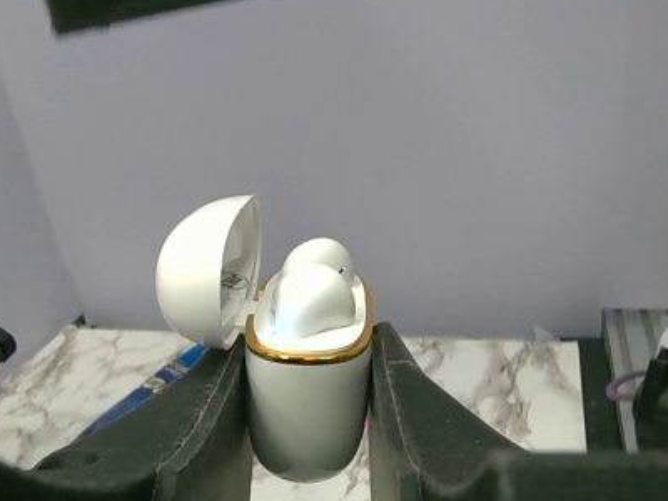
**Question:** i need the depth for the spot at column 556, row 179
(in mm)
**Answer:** Looks like 718mm.

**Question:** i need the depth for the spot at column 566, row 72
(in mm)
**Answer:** Looks like 666mm.

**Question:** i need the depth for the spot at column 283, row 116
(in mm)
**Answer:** Looks like 773mm.

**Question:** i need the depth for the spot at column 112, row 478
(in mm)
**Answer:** Looks like 66mm.

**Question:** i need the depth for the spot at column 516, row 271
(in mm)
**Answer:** Looks like 780mm.

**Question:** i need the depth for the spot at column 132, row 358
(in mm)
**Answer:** Looks like 852mm.

